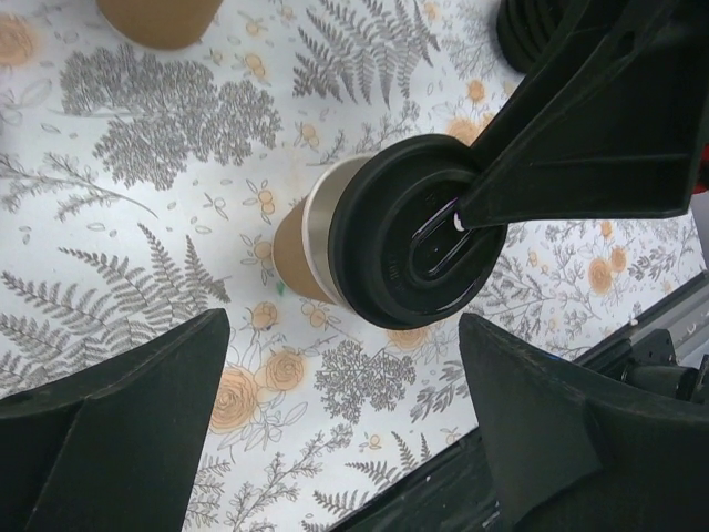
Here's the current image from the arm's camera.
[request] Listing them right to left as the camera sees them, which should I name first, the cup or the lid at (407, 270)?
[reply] the lid
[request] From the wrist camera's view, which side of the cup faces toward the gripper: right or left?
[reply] right
